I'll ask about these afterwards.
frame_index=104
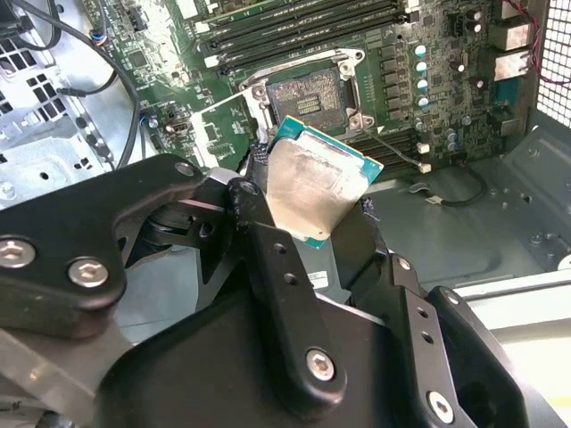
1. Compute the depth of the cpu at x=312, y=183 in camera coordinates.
5.7 inches
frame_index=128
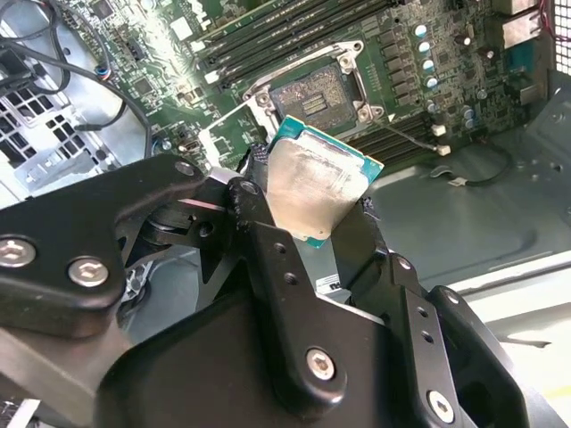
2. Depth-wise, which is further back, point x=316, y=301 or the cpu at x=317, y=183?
the cpu at x=317, y=183
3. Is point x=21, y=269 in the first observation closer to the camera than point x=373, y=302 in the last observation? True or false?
true
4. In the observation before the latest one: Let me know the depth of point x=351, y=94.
11.4 inches
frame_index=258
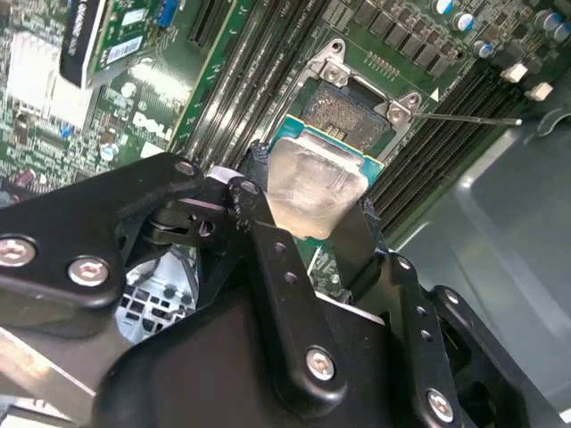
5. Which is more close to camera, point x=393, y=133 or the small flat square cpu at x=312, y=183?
the small flat square cpu at x=312, y=183
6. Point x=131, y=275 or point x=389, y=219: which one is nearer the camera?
point x=389, y=219
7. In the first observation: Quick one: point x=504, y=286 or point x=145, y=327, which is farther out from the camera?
point x=145, y=327
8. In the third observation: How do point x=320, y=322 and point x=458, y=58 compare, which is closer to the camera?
point x=320, y=322
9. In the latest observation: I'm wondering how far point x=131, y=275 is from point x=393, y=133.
9.7 inches
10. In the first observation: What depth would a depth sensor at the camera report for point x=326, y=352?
2.6 inches
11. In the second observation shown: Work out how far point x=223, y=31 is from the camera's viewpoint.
9.9 inches
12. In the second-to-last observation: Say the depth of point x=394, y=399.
2.8 inches
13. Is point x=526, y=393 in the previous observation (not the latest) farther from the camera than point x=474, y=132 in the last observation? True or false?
false
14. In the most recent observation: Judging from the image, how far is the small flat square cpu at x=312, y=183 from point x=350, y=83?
3.7 inches
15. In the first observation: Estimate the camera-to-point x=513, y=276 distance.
8.5 inches
